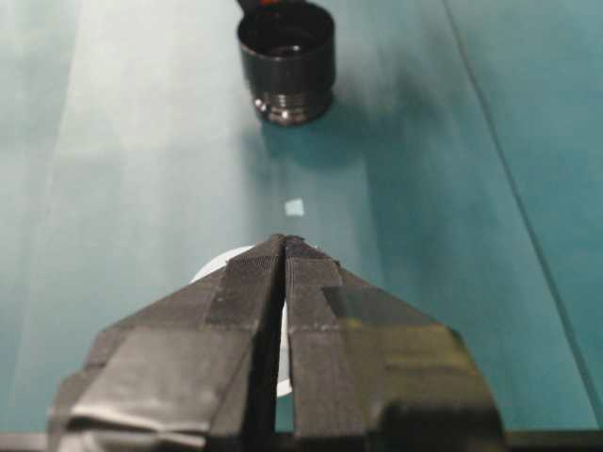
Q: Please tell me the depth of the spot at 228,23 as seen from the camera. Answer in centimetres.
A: Roughly 54.4 cm from the viewpoint.
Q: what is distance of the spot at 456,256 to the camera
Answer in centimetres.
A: I'd estimate 38.7 cm.
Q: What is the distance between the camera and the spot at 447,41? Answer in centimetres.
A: 50.4 cm from the camera.
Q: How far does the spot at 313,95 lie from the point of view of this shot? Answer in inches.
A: That's 17.5 in.
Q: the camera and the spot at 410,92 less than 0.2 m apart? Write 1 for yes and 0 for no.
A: 0
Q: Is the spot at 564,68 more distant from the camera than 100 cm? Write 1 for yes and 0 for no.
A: 0
